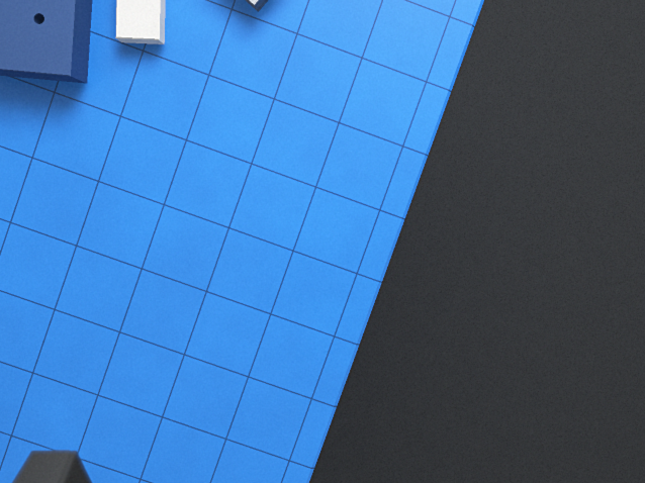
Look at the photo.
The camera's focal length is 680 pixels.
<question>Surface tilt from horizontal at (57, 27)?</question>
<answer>0°</answer>
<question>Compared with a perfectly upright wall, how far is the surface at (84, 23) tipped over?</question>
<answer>0°</answer>
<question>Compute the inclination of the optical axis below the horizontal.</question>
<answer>85°</answer>
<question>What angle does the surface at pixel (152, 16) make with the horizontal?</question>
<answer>0°</answer>
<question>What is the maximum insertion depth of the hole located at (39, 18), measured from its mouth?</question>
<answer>1 centimeter</answer>
